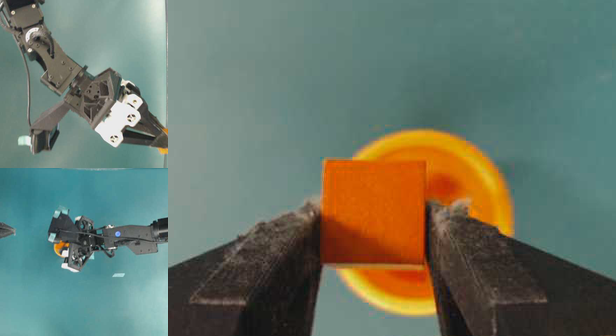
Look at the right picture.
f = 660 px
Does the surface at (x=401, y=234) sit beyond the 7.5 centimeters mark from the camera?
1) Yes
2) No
1) Yes
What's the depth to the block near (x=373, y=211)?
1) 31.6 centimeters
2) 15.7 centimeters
2) 15.7 centimeters
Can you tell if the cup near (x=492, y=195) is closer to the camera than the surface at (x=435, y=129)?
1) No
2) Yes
2) Yes
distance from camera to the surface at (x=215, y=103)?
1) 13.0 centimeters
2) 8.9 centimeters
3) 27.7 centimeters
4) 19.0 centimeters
3) 27.7 centimeters
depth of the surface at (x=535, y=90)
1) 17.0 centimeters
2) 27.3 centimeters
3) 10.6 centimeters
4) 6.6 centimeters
2) 27.3 centimeters
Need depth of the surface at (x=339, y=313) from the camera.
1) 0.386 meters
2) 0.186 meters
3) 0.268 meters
3) 0.268 meters
